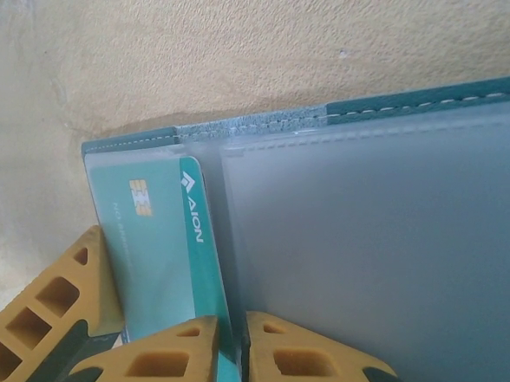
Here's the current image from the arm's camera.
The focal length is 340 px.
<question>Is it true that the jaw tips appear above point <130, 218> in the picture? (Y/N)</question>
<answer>N.</answer>
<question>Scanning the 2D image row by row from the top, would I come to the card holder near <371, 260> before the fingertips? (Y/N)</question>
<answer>Y.</answer>
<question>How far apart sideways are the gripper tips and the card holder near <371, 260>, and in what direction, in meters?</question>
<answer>0.029 m right, more or less.</answer>
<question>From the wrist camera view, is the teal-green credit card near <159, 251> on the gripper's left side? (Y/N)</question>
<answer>Y.</answer>
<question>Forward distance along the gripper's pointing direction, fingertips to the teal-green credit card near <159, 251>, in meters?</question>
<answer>Still 0.020 m.</answer>
